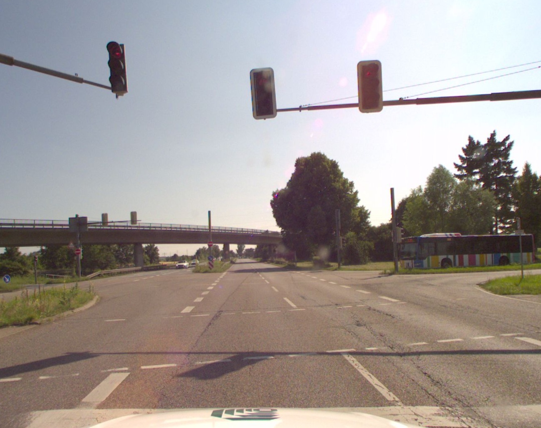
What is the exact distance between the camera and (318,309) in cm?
1137

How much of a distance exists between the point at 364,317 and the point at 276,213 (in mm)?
46571

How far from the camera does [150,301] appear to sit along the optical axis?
14249mm

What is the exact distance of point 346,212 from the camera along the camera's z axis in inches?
1993

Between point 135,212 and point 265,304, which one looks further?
point 135,212

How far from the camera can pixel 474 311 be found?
34.7 ft

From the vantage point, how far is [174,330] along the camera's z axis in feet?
27.0

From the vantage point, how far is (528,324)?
8.73 metres

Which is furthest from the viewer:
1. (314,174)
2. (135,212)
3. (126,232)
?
(126,232)

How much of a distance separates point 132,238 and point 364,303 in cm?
6120

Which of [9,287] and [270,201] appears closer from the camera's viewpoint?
[9,287]

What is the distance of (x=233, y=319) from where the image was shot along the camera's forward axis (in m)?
9.80

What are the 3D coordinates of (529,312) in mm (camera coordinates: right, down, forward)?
(6302, 2392, 10306)

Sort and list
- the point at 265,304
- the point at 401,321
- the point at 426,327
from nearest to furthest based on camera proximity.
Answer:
1. the point at 426,327
2. the point at 401,321
3. the point at 265,304

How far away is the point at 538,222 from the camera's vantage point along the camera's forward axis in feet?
177

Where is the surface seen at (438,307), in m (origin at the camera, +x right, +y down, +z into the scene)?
(4.60, 2.56, 11.41)

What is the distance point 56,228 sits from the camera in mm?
52786

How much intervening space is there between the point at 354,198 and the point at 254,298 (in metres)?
39.2

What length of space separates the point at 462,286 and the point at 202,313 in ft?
42.9

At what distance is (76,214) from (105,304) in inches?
1215

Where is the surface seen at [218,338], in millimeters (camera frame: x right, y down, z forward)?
(-999, 2327, 7454)

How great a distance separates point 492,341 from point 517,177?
61308 millimetres

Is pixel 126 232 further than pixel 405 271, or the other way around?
pixel 126 232
